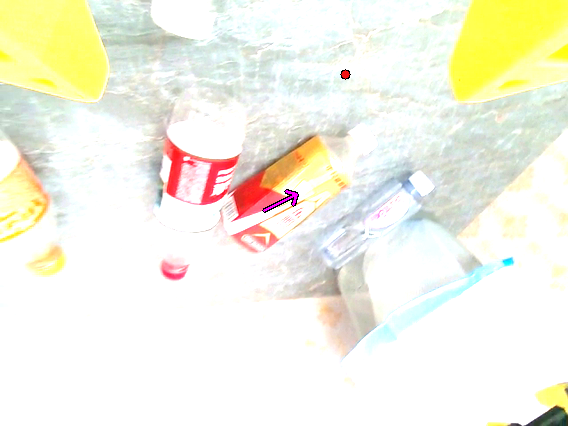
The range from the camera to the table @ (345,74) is 343 mm.
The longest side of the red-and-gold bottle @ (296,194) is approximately 181 mm.
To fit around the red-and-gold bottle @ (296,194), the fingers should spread 67 mm.
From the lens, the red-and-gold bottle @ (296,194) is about 357 mm away.
